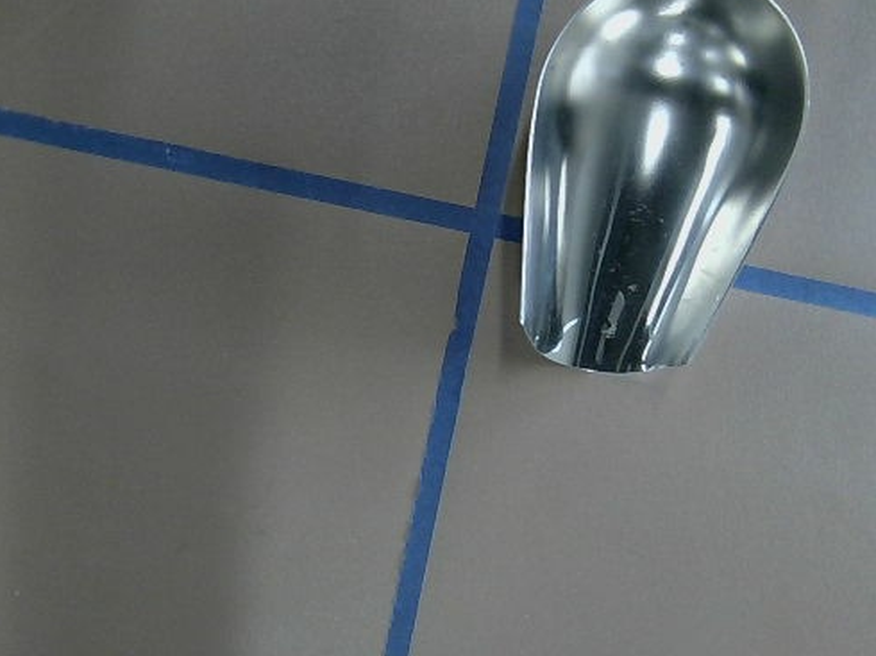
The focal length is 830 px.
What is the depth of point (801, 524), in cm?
34.4
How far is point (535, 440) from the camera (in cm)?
33.3
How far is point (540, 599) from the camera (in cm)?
33.8
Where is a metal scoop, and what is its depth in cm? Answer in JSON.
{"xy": [673, 84], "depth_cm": 28.7}
